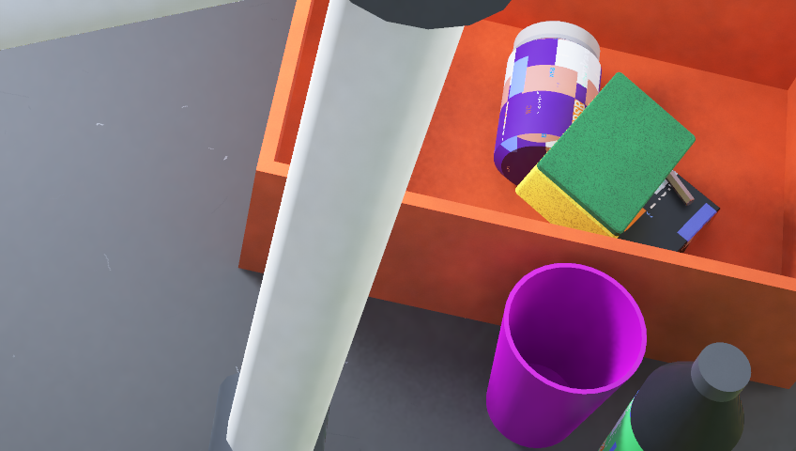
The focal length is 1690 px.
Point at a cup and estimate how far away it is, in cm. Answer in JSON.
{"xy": [566, 348], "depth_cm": 109.1}
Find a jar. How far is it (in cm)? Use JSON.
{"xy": [543, 93], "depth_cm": 114.8}
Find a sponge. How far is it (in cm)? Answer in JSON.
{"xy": [606, 162], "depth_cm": 108.2}
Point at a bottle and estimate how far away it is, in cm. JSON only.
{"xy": [687, 406], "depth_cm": 93.9}
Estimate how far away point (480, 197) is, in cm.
117.5
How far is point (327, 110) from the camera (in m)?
0.627
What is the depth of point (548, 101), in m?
1.144
